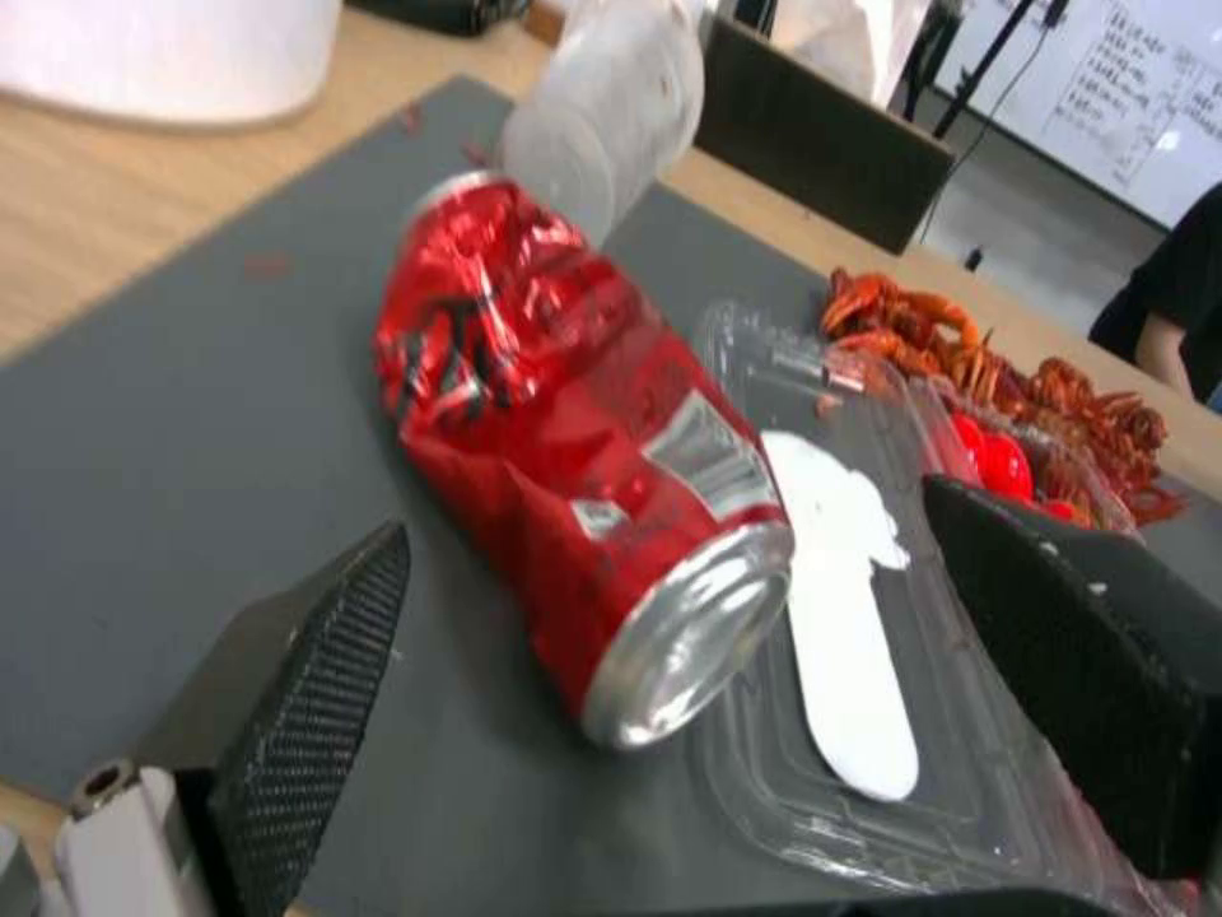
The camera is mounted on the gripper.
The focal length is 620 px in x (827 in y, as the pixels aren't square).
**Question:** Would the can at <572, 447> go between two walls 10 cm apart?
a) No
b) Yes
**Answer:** b) Yes

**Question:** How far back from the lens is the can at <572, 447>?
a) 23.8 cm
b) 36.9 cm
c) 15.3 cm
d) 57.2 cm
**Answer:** c) 15.3 cm

